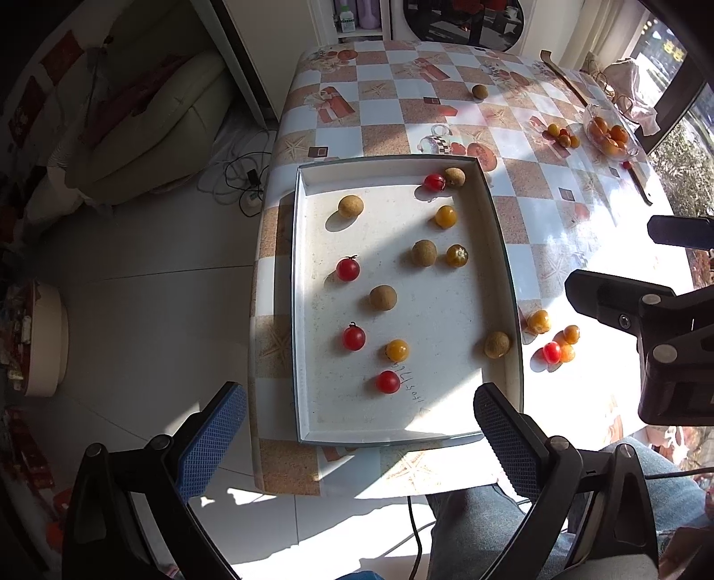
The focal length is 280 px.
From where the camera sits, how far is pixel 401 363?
26.0 cm

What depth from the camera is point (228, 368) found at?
0.87 m

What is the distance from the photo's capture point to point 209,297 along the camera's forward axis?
92.4 centimetres

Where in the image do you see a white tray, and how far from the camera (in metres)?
(308, 313), 0.279 metres

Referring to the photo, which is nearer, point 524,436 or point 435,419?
point 524,436

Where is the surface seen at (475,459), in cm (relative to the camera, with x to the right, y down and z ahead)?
(11.9, 15.9, 23.3)

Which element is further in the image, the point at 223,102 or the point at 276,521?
the point at 223,102

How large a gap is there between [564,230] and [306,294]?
12.99 inches

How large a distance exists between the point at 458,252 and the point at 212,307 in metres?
0.92

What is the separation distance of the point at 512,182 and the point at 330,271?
0.857 feet

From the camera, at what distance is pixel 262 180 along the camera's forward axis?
39.65 inches

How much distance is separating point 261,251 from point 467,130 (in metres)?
0.33

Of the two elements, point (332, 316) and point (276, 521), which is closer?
point (332, 316)

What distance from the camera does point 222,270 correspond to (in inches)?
37.04

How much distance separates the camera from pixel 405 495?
23.1cm

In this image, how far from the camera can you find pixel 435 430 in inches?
9.59

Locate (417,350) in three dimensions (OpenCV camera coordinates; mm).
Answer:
(56, 45, 261)

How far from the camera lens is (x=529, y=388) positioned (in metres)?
0.24
